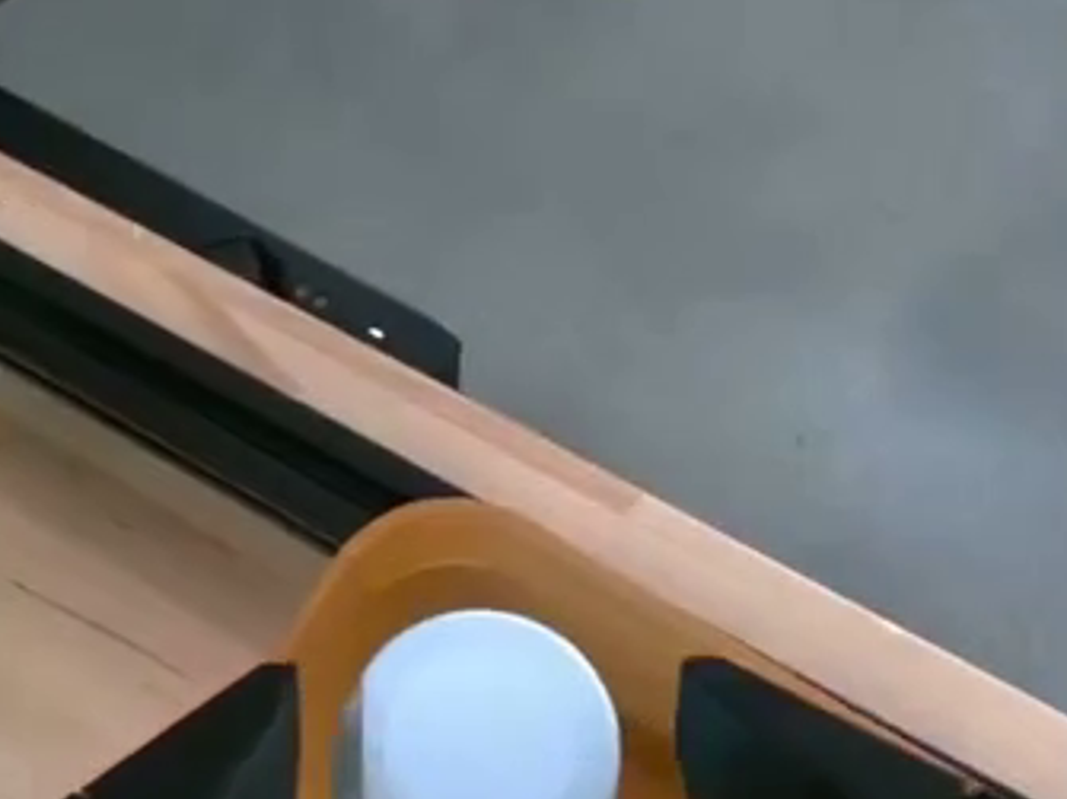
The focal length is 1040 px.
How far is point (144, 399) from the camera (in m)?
0.206
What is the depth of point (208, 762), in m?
0.080
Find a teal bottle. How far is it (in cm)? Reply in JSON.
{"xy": [476, 762], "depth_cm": 9.5}
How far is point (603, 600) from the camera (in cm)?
15.4
